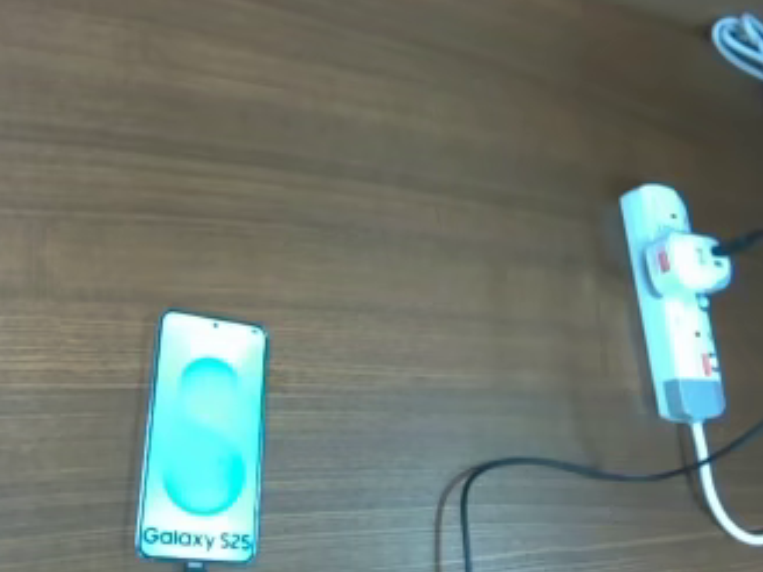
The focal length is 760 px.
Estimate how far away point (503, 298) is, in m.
0.58
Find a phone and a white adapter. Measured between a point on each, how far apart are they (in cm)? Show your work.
Phone: at (203, 438), depth ≈ 44.4 cm
White adapter: at (680, 270), depth ≈ 59.8 cm
Gap across the image ≈ 38.1 cm
Depth gap = 59.8 - 44.4 = 15.4 cm
Distance = √(gap across the image² + depth gap²) = √(38.1² + 15.4²) = 41.1 cm
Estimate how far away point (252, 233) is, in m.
0.50
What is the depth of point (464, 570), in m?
0.51
